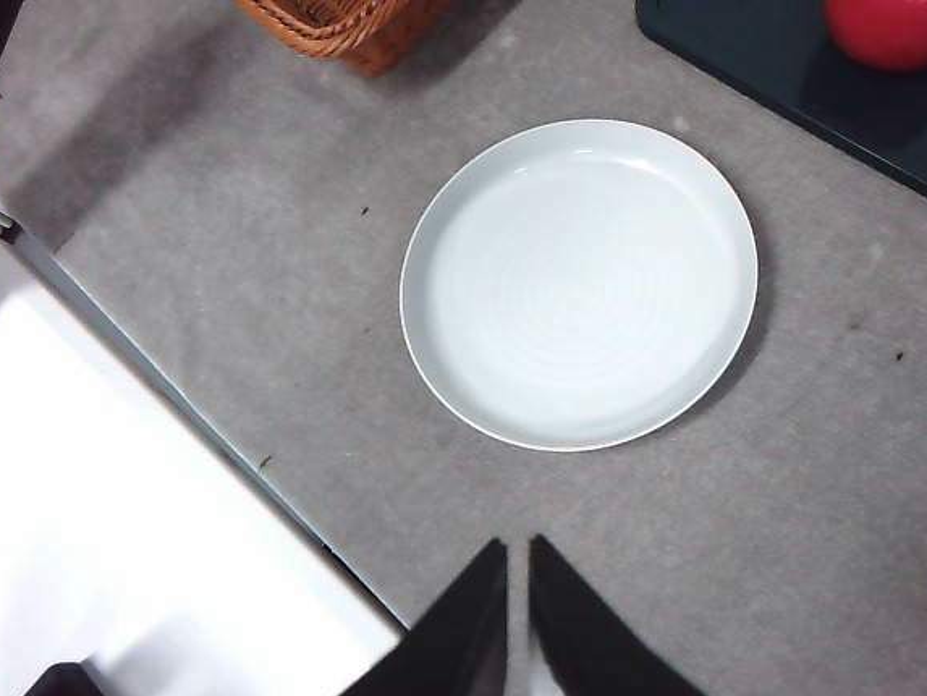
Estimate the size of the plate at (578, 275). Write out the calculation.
Real size ≈ 18.6 cm
Edge pixels: (402, 285), (756, 285)
Size in pixels = 756 − 402 = 354 px
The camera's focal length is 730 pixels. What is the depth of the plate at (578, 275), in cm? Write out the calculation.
Depth = focal length × real size ÷ size in pixels = 730 × 18.6 ÷ 354 = 38.4 cm
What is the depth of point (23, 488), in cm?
43.6
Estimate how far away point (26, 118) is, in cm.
52.8
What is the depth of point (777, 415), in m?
0.35
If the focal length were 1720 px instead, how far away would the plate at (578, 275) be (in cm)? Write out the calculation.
Depth = focal length × real size ÷ size in pixels = 1720 × 18.6 ÷ 354 = 90.4 cm
